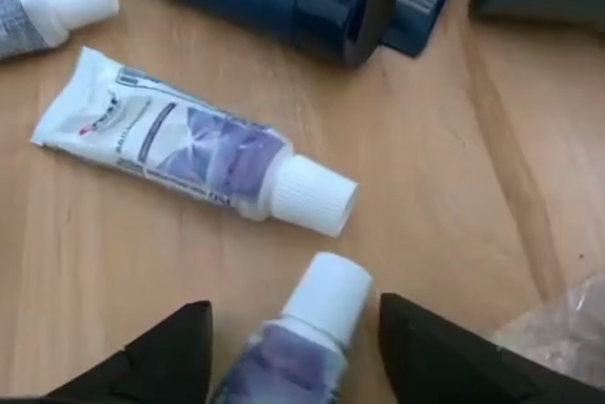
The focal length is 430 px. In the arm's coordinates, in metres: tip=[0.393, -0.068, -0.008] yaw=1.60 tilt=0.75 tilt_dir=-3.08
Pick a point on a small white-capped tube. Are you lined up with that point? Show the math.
Small white-capped tube: pixel (282, 375)
Going straight down, the gripper lands at: (293, 310)
Offset right in the image ~ -0.003 m
Offset up in the image ~ -0.017 m
Image right, in the arm's axes = (cos(yaw), sin(yaw)) = (cos(1.60), sin(1.60)) = (-0.029, 1.000)
Image up, in the arm's axes = (-sin(yaw), cos(yaw)) = (-1.000, -0.029)
Move = offset right * image right + offset up * image up = -0.003 * (-0.029, 1.000) + (-0.017) * (-1.000, -0.029) = (0.017, -0.003) m
New position = tip + move = (0.393, -0.068) + (0.017, -0.003) = (0.410, -0.071) m
Length of the move = sqrt(0.017**2 + (-0.003)**2) = 0.017 m
Lined up (within 0.02 m)? 0.017 < 0.02, so yes
